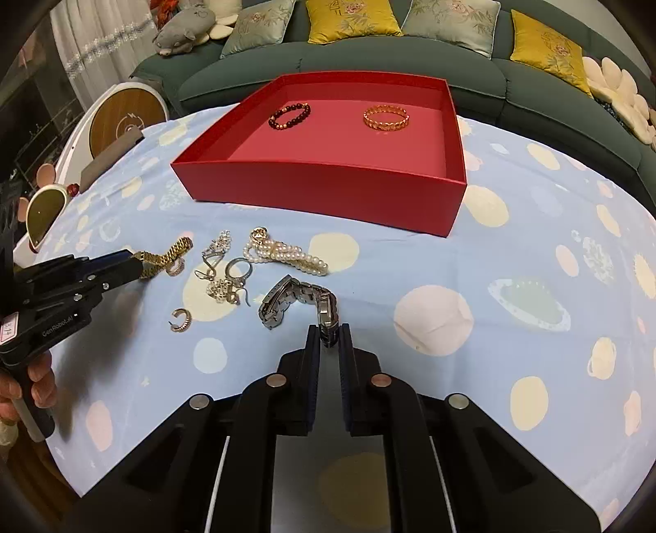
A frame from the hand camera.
- Work out which of the silver watch seen at (328, 311) and point (231, 313) is closer to the camera.
= silver watch seen at (328, 311)
- Work out which of point (352, 137) and point (436, 363) is closer to the camera.
= point (436, 363)
- Work out which of point (520, 317) and point (495, 141) is closer to the camera.
= point (520, 317)
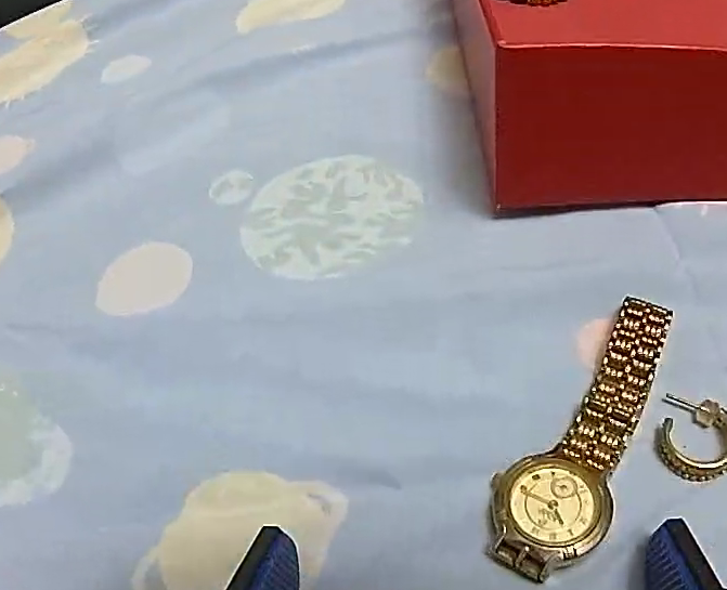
- Work out which of the gold watch seen at (559, 500) and point (215, 192) is closer to the camera.
= gold watch seen at (559, 500)
- Work out which of point (566, 35) and point (545, 312) is closer to the camera.
= point (545, 312)
- Work out which of point (17, 24) and point (392, 33) is closer to the camera.
= point (392, 33)
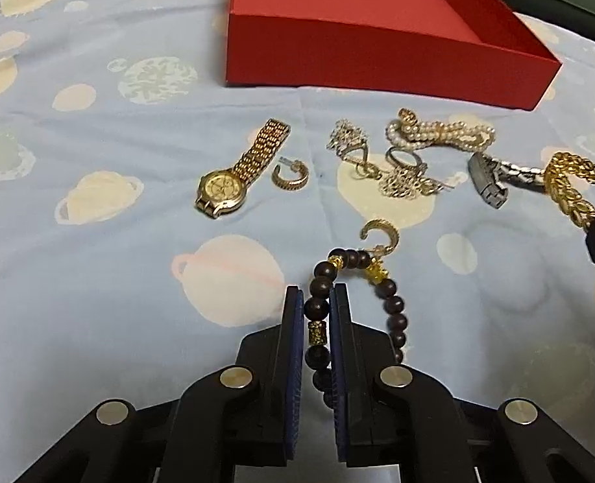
- Work out which of the empty red box seen at (383, 37) and point (541, 365) is closer to the camera.
= point (541, 365)
- Work out which of point (63, 279) and point (253, 110) is closer to the camera.
= point (63, 279)
- Work out which of the blue planet-print cloth seen at (26, 186) and point (124, 117) is closer to the camera.
= blue planet-print cloth seen at (26, 186)
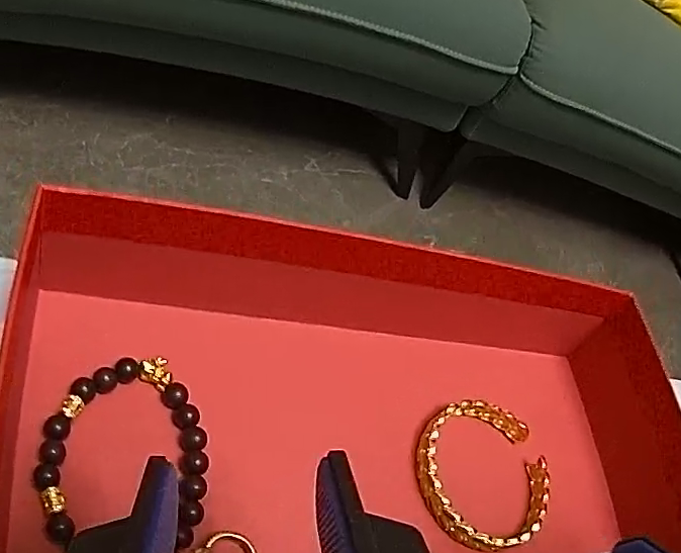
- Work out which of point (102, 219) and point (198, 133) is closer to the camera.
= point (102, 219)
- Work out which of point (168, 116) and the red tray seen at (318, 240) is closer to the camera.
= red tray seen at (318, 240)
- Work out which of point (604, 244) and point (223, 120) is closer to the camera.
= point (223, 120)
